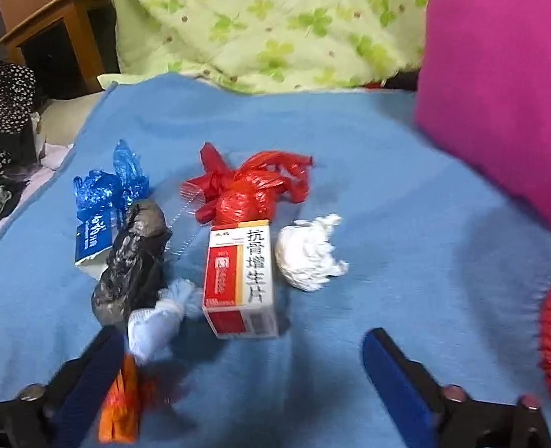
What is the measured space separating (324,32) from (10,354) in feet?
3.12

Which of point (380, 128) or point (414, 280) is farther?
point (380, 128)

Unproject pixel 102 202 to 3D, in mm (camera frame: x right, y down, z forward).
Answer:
(-207, -28, 329)

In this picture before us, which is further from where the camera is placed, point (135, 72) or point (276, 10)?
point (135, 72)

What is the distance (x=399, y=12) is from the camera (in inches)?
24.10

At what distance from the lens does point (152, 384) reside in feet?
0.65

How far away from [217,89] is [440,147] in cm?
49.0

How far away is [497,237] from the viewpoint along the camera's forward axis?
27.4cm

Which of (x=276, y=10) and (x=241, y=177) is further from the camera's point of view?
(x=276, y=10)

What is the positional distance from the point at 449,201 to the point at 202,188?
0.934 ft

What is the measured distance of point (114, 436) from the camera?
0.488 ft

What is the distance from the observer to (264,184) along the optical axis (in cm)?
28.8

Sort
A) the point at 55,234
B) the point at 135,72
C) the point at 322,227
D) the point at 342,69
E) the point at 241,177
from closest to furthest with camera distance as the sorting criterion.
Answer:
1. the point at 322,227
2. the point at 241,177
3. the point at 55,234
4. the point at 342,69
5. the point at 135,72

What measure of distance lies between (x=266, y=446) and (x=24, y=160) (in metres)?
0.80

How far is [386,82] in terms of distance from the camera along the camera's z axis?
2.425ft

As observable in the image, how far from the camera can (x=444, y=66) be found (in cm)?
34.1

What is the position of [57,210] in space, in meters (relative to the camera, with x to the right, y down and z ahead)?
(-0.355, -0.028, 0.413)

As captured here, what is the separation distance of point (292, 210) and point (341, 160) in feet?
0.41

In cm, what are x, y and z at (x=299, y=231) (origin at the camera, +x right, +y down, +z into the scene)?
(1.7, 0.5, 22.1)

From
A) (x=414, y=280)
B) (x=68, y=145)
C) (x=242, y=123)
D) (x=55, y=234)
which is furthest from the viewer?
(x=68, y=145)

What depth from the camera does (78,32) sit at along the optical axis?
27.61 inches

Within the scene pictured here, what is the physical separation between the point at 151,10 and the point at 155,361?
0.94 m

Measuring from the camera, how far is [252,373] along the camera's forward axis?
0.20 meters
